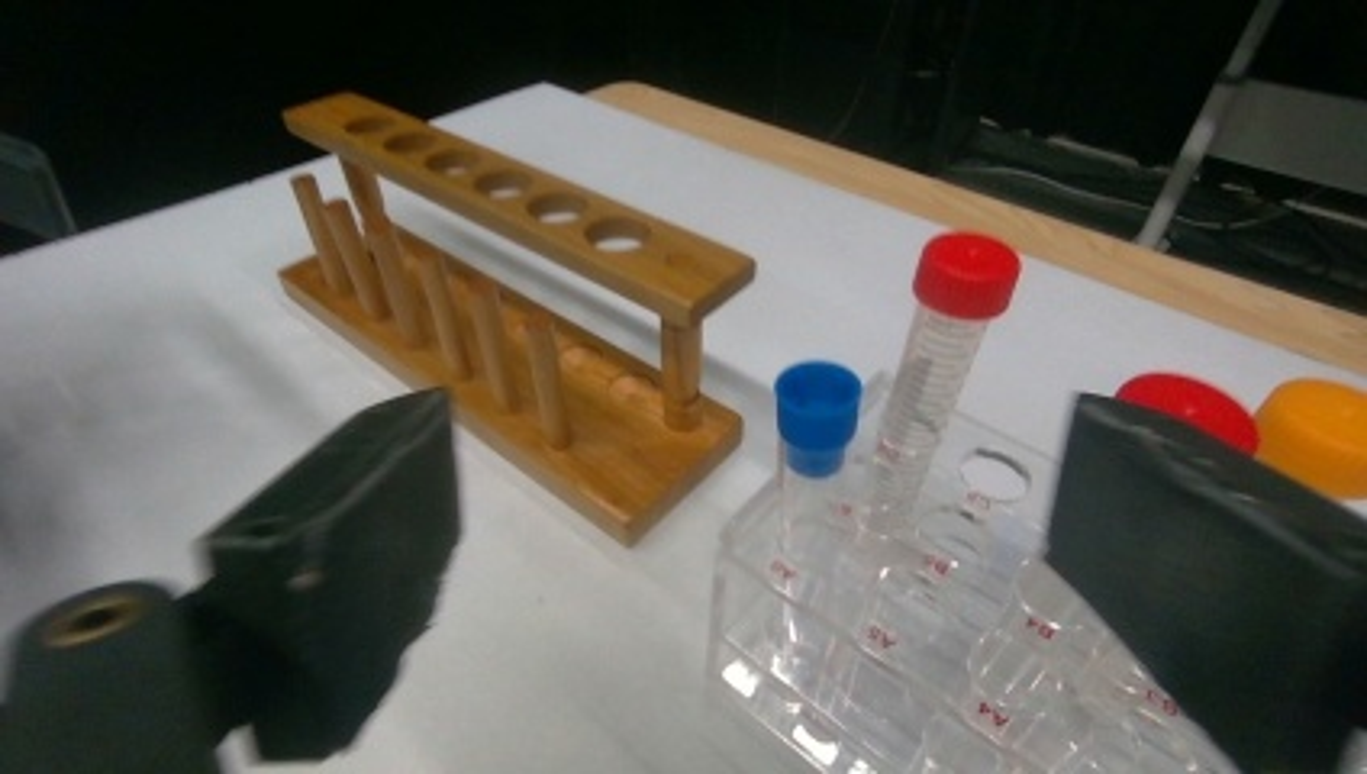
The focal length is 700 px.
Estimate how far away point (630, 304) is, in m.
0.35
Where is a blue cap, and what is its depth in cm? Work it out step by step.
Location: (817, 388)
Opposite edges: (817, 362), (817, 475)
Size in pixels = 475 - 362 = 113 px
Real size ≈ 2.2 cm
Distance = focal length × real size / size in pixels = 700 × 2.2 / 113 = 13.6 cm
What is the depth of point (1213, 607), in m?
0.07
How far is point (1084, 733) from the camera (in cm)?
13.2
